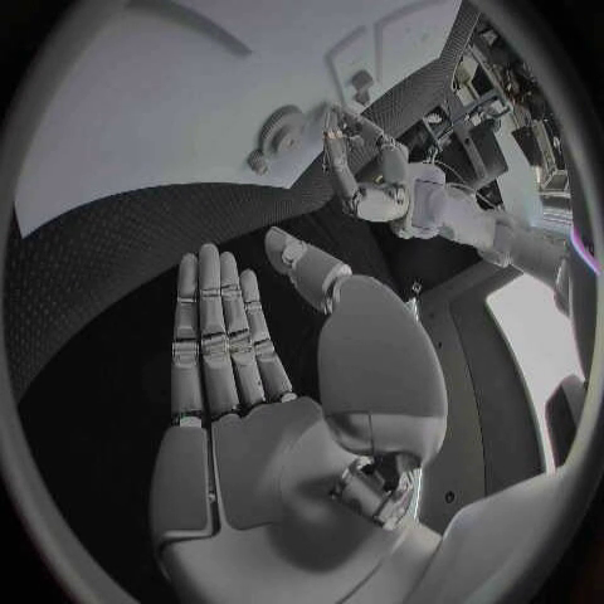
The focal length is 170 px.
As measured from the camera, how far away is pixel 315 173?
354 millimetres

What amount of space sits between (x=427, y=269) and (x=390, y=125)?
263.7cm

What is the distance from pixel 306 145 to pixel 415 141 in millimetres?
1355

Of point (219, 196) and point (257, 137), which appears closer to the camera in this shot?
point (257, 137)

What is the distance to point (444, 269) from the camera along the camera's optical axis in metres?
2.030

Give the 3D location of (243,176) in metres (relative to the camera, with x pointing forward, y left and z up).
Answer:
(0.189, 0.069, 0.128)

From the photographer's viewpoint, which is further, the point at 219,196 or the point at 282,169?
the point at 282,169

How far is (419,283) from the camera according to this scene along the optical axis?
8.007ft

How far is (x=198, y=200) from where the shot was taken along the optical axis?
16.7 cm

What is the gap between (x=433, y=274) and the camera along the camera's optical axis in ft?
7.212

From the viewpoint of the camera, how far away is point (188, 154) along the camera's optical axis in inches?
4.12

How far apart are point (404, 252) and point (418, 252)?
0.738 feet

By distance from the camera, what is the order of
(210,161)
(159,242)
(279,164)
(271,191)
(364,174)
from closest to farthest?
(210,161) < (159,242) < (279,164) < (271,191) < (364,174)

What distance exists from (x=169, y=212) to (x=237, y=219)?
0.149 m

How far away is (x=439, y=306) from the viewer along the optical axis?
2060 millimetres

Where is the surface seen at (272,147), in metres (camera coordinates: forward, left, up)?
(0.159, 0.028, 0.138)

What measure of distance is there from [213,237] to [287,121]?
0.192 meters

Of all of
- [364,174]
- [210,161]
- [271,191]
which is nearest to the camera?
[210,161]

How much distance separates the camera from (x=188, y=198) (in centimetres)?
15.0

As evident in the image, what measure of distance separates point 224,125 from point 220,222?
0.498 ft

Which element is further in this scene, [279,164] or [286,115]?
[279,164]

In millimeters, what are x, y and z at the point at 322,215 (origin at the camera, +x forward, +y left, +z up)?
(1549, -247, 662)

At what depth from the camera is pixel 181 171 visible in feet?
0.374
